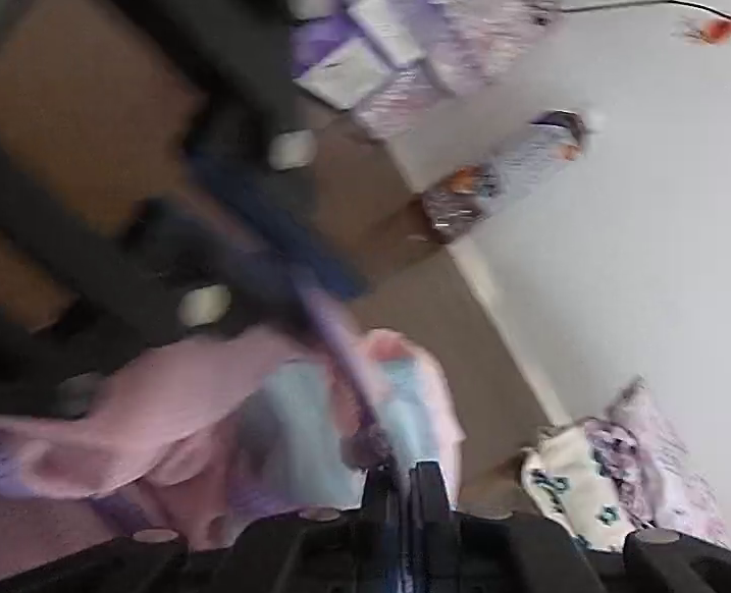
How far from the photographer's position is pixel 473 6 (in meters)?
0.717

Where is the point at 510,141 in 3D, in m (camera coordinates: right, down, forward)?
(0.147, -0.159, 0.757)

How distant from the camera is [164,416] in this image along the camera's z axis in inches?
5.42

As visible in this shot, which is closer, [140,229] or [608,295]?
[140,229]

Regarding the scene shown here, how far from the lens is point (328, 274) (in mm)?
151

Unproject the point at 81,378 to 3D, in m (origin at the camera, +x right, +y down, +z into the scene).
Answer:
(-0.044, 0.012, 0.110)

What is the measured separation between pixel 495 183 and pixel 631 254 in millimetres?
163

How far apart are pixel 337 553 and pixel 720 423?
724 mm

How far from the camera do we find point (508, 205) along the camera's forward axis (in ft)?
2.546

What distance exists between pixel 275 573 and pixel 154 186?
0.902 feet

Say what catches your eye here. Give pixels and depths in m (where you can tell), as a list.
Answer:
- garment [304,422]
- drink bottle [509,168]: 0.751 m

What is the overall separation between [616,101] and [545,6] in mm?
138

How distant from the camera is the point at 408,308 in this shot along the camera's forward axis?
0.562 metres

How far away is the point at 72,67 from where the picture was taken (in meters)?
0.327

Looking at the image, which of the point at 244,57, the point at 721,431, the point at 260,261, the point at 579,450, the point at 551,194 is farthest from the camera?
the point at 551,194

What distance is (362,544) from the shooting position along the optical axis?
107mm

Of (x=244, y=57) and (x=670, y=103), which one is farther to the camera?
(x=670, y=103)

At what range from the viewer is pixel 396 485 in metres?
0.131
